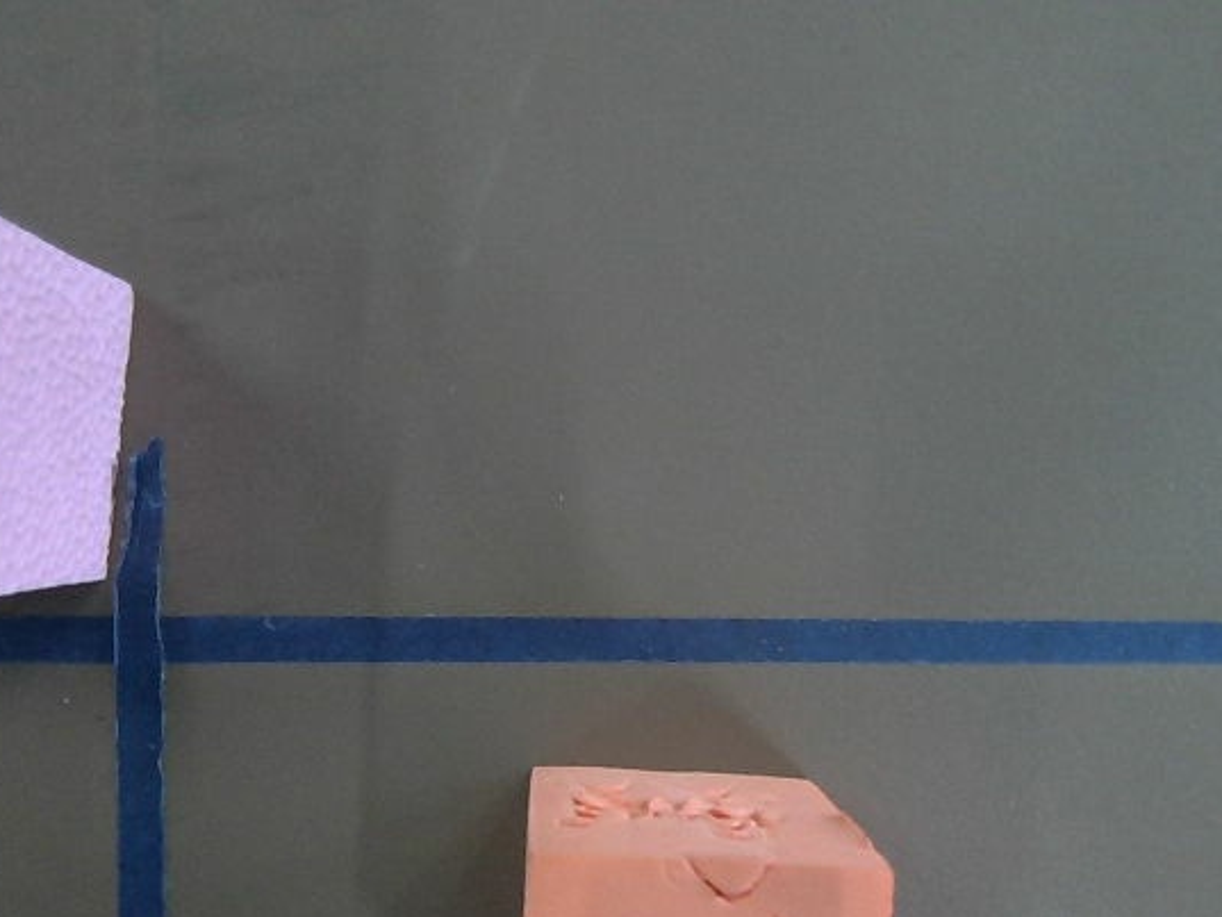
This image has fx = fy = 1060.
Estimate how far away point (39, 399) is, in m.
0.178
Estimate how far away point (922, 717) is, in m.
0.236
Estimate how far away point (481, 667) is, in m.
0.225
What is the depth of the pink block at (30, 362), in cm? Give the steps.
Real span ≈ 5.9 cm
Edges: (30, 235), (30, 588)
Span in pixels = 588 - 235 = 353 px
Distance from the camera = focal length * real span / span in pixels = 1060 * 5.9 / 353 = 17.7 cm
